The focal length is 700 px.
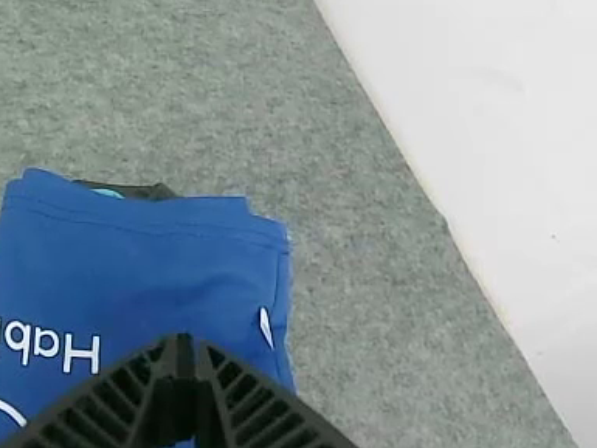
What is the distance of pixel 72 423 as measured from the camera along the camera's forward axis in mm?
103

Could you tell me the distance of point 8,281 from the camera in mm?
320

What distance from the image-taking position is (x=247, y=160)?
0.525 meters

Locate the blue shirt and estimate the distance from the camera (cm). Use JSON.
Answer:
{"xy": [124, 289], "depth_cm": 34.9}

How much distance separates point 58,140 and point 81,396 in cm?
37.6

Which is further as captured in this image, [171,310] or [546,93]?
[546,93]

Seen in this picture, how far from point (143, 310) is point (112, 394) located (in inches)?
9.64

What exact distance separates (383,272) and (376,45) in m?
0.221

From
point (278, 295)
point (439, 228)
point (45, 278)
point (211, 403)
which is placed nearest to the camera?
point (211, 403)

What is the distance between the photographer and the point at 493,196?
562mm

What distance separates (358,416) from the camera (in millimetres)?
451

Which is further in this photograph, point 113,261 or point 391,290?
point 391,290

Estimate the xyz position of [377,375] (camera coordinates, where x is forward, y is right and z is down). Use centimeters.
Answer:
(47.6, 5.3, 10.3)

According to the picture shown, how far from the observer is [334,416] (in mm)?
442

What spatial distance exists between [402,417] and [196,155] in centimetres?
23.0

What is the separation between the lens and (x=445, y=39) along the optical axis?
0.577 meters

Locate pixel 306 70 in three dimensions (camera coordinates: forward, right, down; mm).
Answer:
(619, 6, -135)

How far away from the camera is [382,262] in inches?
21.07
